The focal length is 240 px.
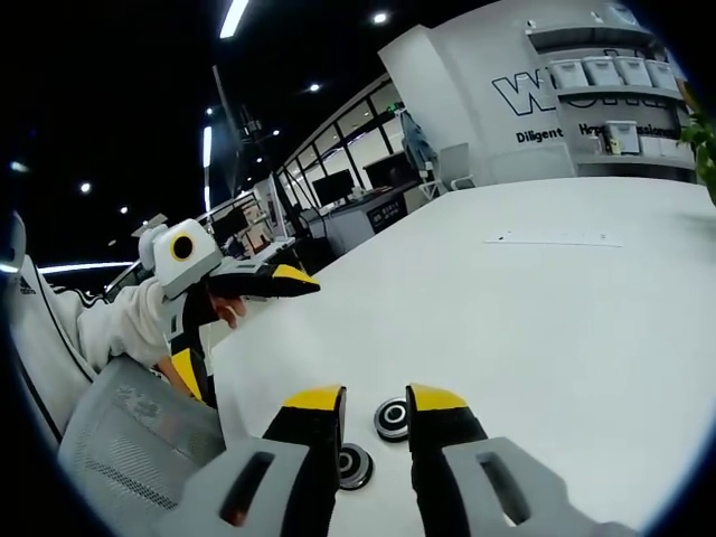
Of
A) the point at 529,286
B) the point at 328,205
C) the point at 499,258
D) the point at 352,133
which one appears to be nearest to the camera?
the point at 529,286

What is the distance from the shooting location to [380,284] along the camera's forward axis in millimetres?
464

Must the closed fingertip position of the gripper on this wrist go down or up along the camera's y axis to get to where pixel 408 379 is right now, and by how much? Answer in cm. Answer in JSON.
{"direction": "down", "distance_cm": 4.9}

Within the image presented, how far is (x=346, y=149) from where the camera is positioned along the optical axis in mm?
4081

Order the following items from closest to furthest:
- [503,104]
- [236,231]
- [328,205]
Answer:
1. [503,104]
2. [328,205]
3. [236,231]

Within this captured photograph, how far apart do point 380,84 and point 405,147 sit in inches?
60.91

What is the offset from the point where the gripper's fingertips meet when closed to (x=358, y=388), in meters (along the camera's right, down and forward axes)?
(-0.016, 0.066, 0.122)

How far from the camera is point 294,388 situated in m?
0.282

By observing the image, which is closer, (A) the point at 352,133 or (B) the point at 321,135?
(A) the point at 352,133

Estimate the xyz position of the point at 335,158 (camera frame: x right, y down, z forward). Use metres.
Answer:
(-0.705, -2.396, 4.404)

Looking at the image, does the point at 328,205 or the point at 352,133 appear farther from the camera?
the point at 352,133

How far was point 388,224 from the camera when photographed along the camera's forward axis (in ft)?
7.759

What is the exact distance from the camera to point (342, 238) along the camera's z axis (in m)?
2.579

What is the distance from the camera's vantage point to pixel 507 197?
0.664m

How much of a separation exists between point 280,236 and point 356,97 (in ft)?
11.435

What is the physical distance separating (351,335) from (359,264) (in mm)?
297

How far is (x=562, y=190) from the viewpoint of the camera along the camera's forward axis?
1.737ft

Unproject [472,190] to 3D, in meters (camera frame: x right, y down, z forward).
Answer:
(0.459, -0.378, 0.941)

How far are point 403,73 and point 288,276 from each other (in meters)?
2.876

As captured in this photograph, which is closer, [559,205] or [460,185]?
[559,205]

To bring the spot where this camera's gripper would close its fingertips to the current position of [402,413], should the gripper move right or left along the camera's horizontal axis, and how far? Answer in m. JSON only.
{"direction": "right", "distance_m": 0.024}

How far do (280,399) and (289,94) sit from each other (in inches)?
163.70

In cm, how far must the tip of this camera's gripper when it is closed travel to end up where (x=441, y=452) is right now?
7.2

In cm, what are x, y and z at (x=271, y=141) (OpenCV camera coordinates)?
(-200.4, -273.5, 399.2)

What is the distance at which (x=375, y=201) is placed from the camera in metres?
2.221

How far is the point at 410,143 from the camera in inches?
86.66

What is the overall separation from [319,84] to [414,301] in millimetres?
4076
